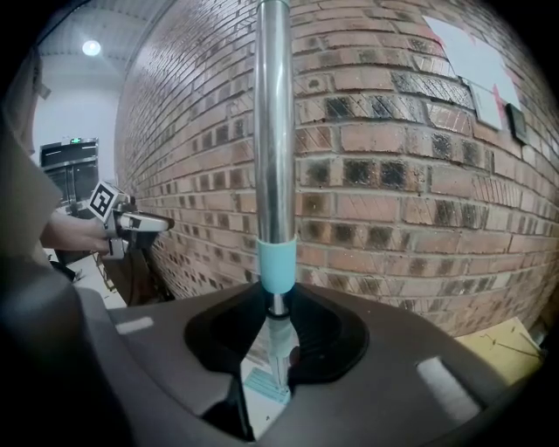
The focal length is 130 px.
Question: What's the z-distance of the spot at (204, 248) from the camera? Report lengths in centimeters. Roughly is fine. Spell it out.
Answer: Forty-seven centimetres.

Question: What's the z-distance of the spot at (388, 293) from the camera? Report lengths in centimeters. Roughly is fine. Spell it out.
Answer: Twenty-three centimetres.

Question: What's the z-distance of the spot at (236, 110) from the camera? Report lengths in centimeters. Roughly is fine. Spell it out.
Answer: Twenty-seven centimetres.

Question: What's the z-distance of the spot at (179, 232) from the camera? Report lengths in centimeters. Roughly is fine. Spell it out.
Answer: Fifty-four centimetres.

Question: What's the z-distance of the spot at (369, 113) from the camera? Report lengths in centimeters. Roughly is fine. Spell it out.
Answer: Seventeen centimetres.

Question: What's the z-distance of the spot at (362, 292) from the camera? Report lengths in centimeters. Roughly is fine. Spell it out.
Answer: Twenty-six centimetres.

Question: How far does the spot at (369, 283) lie from the point of view of this shot? Report lengths in centimeters. Roughly is fine. Spell it out.
Answer: Twenty-five centimetres.

